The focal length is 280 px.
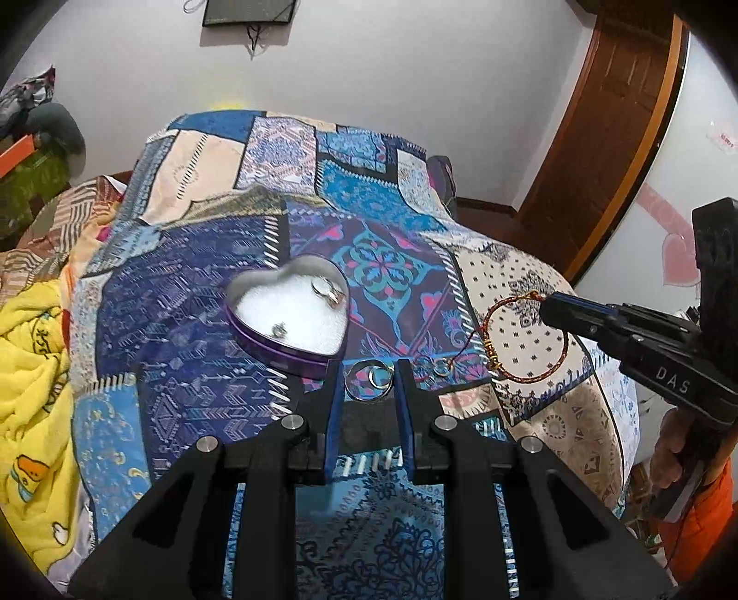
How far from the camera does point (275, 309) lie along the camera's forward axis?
0.21 meters

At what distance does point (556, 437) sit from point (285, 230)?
1.134 ft

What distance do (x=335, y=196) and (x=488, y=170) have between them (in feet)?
5.47

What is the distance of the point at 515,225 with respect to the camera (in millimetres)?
2005

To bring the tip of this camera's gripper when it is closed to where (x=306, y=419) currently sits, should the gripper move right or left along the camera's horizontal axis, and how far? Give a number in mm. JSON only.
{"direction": "left", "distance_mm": 20}

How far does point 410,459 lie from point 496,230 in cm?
205.9

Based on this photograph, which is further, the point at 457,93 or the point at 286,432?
the point at 457,93

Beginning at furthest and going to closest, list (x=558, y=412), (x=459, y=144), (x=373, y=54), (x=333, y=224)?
(x=459, y=144) → (x=373, y=54) → (x=333, y=224) → (x=558, y=412)

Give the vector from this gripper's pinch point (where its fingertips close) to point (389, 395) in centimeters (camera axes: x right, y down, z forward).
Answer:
(1.5, 4.2, 8.2)

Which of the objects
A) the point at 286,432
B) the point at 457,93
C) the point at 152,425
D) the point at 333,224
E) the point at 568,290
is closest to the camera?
the point at 286,432

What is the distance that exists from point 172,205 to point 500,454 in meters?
0.53

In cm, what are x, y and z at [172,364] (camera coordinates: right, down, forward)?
(-15.2, 5.2, 17.4)

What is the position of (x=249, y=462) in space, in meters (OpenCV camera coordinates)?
(-0.033, 0.045, 0.063)

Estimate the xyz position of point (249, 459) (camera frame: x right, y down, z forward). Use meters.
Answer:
(-0.034, 0.045, 0.065)

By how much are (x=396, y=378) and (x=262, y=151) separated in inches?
24.62

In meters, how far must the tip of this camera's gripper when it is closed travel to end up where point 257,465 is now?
0.08

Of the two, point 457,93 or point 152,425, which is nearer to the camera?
point 152,425

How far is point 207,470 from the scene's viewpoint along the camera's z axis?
54mm

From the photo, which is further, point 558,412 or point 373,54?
point 373,54

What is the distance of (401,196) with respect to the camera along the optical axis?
0.68m

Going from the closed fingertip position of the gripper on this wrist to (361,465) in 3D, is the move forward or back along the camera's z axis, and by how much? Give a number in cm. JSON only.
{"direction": "forward", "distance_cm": 3.0}

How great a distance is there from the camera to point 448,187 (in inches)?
58.44

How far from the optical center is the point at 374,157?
2.226ft

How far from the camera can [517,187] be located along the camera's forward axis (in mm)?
1943

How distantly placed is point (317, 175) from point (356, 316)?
429 millimetres

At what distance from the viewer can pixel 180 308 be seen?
0.641 feet

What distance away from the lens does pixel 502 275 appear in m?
0.36
